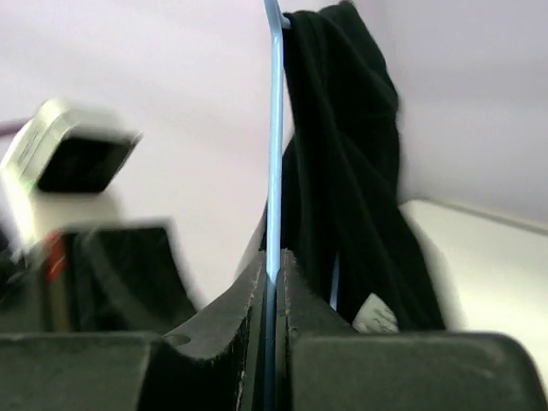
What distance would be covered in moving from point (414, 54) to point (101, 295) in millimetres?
751

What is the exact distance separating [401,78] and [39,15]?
0.627 m

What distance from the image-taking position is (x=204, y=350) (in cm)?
6.8

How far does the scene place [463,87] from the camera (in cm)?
72.3

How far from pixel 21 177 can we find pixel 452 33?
70.2 centimetres

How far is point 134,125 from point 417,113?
547 mm

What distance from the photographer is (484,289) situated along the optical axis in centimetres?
62.2

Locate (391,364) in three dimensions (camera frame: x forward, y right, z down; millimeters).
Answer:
(32, 9, 12)

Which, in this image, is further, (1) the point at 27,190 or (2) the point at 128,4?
(2) the point at 128,4

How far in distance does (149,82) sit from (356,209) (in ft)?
1.722

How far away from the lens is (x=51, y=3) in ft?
1.762

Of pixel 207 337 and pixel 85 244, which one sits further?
pixel 85 244

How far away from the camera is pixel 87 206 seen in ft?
0.745

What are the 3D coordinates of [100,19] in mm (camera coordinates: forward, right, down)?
(570, -234, -250)

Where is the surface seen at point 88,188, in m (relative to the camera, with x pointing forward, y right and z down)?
(0.229, -0.100, -0.009)

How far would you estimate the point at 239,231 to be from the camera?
749 millimetres

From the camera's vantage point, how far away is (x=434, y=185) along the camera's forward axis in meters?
0.898

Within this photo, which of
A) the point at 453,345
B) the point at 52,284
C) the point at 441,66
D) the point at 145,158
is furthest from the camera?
the point at 441,66

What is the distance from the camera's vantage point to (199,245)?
716 millimetres

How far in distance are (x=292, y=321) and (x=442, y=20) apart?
75.4 cm

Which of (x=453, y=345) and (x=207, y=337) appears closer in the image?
(x=453, y=345)

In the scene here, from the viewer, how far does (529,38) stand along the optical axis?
1.953 feet

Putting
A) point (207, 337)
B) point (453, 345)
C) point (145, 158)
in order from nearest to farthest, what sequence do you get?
1. point (453, 345)
2. point (207, 337)
3. point (145, 158)
